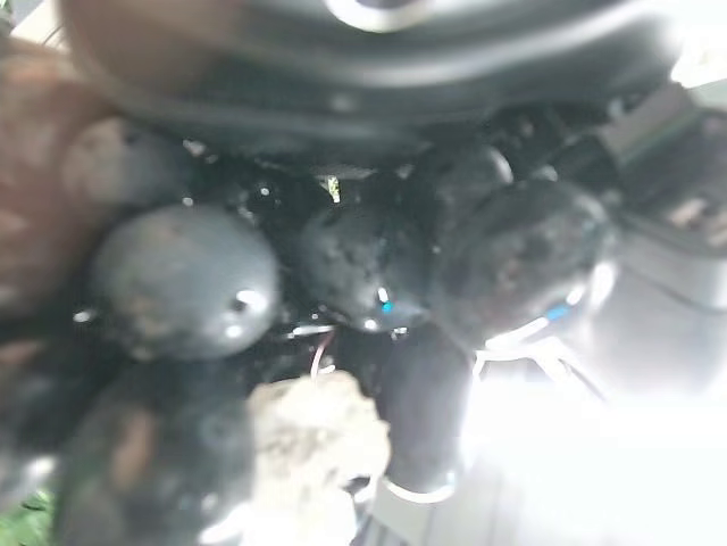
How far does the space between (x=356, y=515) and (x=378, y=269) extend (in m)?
0.05

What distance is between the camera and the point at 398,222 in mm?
67

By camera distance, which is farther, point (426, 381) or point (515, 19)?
point (426, 381)

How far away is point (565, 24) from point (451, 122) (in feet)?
0.07

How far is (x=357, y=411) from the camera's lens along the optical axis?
0.07 metres

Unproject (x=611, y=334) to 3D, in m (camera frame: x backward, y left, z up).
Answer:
(-0.063, -0.041, -0.010)

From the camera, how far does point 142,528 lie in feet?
0.15

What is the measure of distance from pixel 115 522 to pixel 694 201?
95mm

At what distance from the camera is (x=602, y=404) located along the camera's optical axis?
67 mm

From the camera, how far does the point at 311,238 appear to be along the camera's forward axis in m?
0.07

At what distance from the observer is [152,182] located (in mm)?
60

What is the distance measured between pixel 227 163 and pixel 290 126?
19mm

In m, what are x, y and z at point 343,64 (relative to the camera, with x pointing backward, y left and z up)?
(-0.050, 0.006, 0.031)

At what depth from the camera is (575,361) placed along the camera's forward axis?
68mm

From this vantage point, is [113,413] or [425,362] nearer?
[113,413]

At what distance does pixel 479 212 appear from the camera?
0.209ft

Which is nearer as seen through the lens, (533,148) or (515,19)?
(515,19)

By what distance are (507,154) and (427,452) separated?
2.47 inches

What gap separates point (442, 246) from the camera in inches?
2.70

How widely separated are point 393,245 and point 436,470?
1.88 inches

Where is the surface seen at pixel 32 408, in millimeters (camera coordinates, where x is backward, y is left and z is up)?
(-54, 56, -20)
